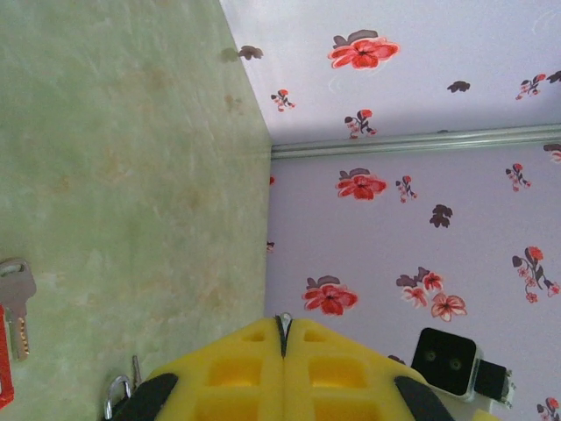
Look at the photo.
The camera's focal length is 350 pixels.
**Question:** Estimate the real-world distance between point (39, 368) and point (309, 288). In inches, please.
**Answer:** Approximately 24.3 inches

**Question:** Find the real distance, not the image one, between point (177, 337) and point (515, 124). In inches, please.
**Answer:** Approximately 33.1 inches

**Question:** Estimate how far from the lens point (37, 43) is. In inches, please.
**Answer:** Approximately 7.8 inches

**Question:** Does point (177, 337) lie beyond 20 inches of the camera?
**Answer:** No

**Question:** So how far away from us is point (309, 288) in this picture? In inches, please.
**Answer:** Approximately 30.3 inches

**Question:** How much distance separates the camera from point (39, 368)? In inches, please.
**Answer:** Approximately 7.5 inches

